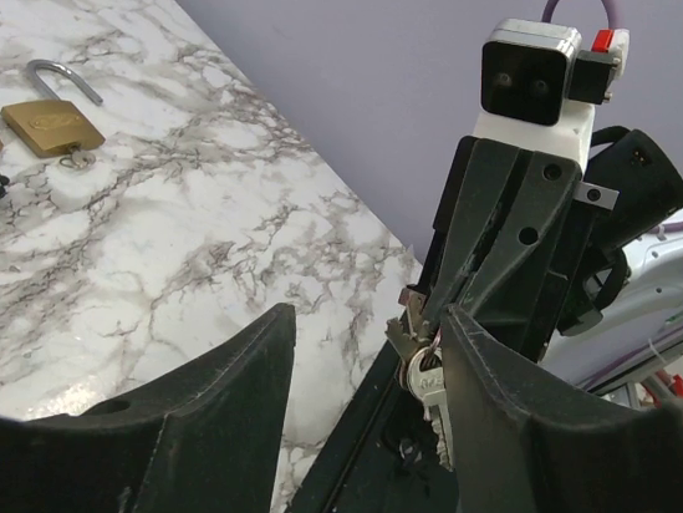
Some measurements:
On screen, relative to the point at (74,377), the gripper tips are higher.
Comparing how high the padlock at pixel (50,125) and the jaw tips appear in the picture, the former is higher.
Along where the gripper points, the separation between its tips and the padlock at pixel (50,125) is 0.286 meters.
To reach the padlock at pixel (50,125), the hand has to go left.
